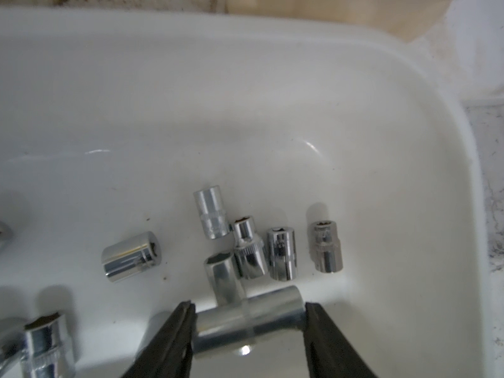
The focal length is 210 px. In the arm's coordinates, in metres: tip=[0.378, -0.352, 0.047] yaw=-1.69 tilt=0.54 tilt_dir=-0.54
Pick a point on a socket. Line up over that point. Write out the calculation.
Socket: at (249, 319)
Where the gripper would land: (247, 312)
Gap right in the image ≈ -0.004 m
Gap up in the image ≈ 0.005 m, ignoring height (the point only appears below the landing spot because of the viewpoint)
Image right, in the arm's axes = (cos(yaw), sin(yaw)) = (cos(-1.69), sin(-1.69)) = (-0.119, -0.993)
Image up, in the arm's axes = (-sin(yaw), cos(yaw)) = (0.993, -0.119)
Move = gap right × image right + gap up × image up = -0.004 × (-0.119, -0.993) + 0.005 × (0.993, -0.119) = (0.005, 0.003) m
Goal = tip + move = (0.378, -0.352) + (0.005, 0.003) = (0.383, -0.349) m
Distance to move = √(0.005² + 0.003²) = 0.006 m
Lined up before moving (within 0.02 m)? 0.006 < 0.02, so yes
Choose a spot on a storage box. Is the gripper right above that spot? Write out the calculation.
Storage box: at (462, 170)
Where the gripper would land: (247, 312)
Gap right in the image ≈ 0.066 m
Gap up in the image ≈ 0.057 m
Image right, in the arm's axes = (cos(yaw), sin(yaw)) = (cos(-1.69), sin(-1.69)) = (-0.119, -0.993)
Image up, in the arm's axes = (-sin(yaw), cos(yaw)) = (0.993, -0.119)
Move = gap right × image right + gap up × image up = 0.066 × (-0.119, -0.993) + 0.057 × (0.993, -0.119) = (0.049, -0.072) m
Goal = tip + move = (0.378, -0.352) + (0.049, -0.072) = (0.427, -0.424) m
Distance to move = √(0.049² + (-0.072)²) = 0.087 m
Lined up (within 0.02 m)? 0.087 ≥ 0.02, so no
